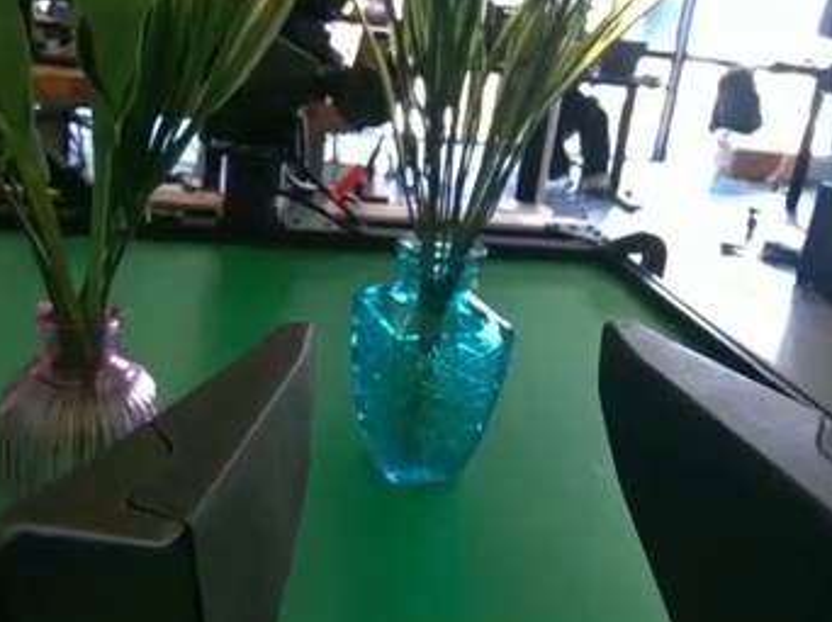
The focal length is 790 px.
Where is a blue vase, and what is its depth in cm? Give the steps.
Location: (431, 336)
Edges: (353, 362), (507, 362)
Apparent size = 507 - 353 = 154 px
True size ≈ 7.8 cm
Depth = focal length * true size / apparent size = 790 * 7.8 / 154 = 40.0 cm
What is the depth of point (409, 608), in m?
0.331
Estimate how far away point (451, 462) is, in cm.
41.4
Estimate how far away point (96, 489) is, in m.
0.062
